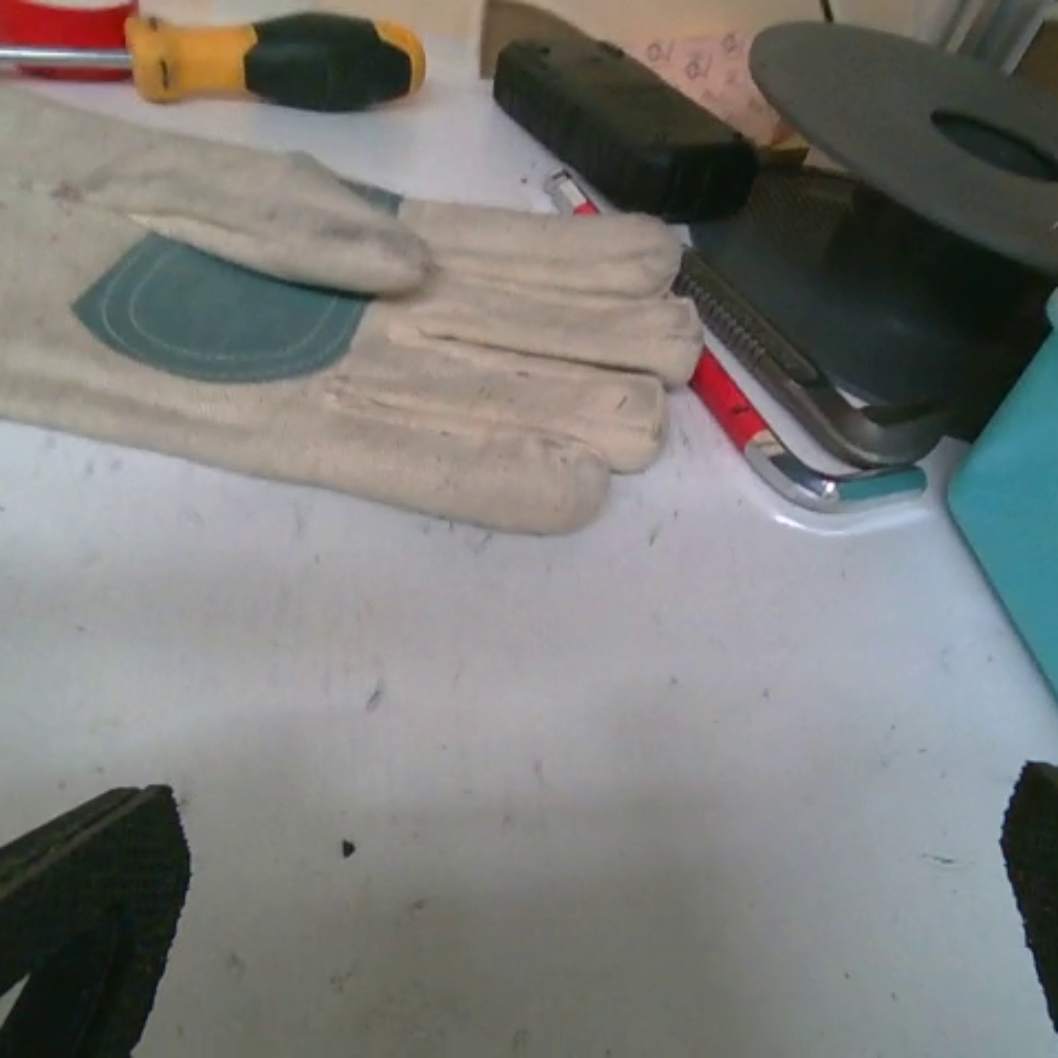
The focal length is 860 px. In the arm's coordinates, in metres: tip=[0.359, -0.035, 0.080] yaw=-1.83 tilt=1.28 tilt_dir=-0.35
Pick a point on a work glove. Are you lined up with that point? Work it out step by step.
Work glove: at (452, 362)
Where the gripper would land if lowered vertically: (472, 1003)
Offset right in the picture: about -0.022 m
Offset up in the picture: about 0.154 m
Picture right, in the arm's axes = (cos(yaw), sin(yaw)) = (cos(-1.83), sin(-1.83)) = (-0.256, -0.967)
Picture up, in the arm's axes = (-sin(yaw), cos(yaw)) = (0.967, -0.256)
Move = offset right * picture right + offset up * picture up = -0.022 * (-0.256, -0.967) + 0.154 * (0.967, -0.256) = (0.155, -0.018) m
Goal = tip + move = (0.359, -0.035) + (0.155, -0.018) = (0.514, -0.053) m
Distance to move = sqrt(0.155^2 + (-0.018)^2) = 0.156 m
Lined up (within 0.02 m)? 0.156 >= 0.02, so no
